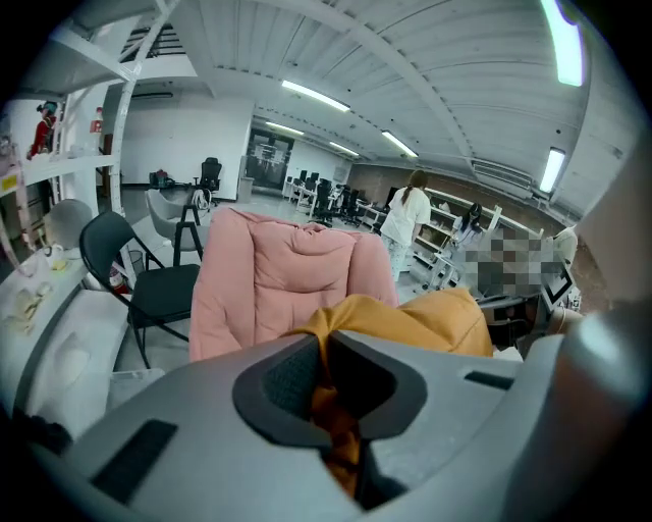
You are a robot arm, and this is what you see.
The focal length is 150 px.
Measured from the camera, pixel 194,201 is 2.57 m away.
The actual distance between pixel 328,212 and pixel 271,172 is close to 3.21 m.
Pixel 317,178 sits 4.01 m from the camera.
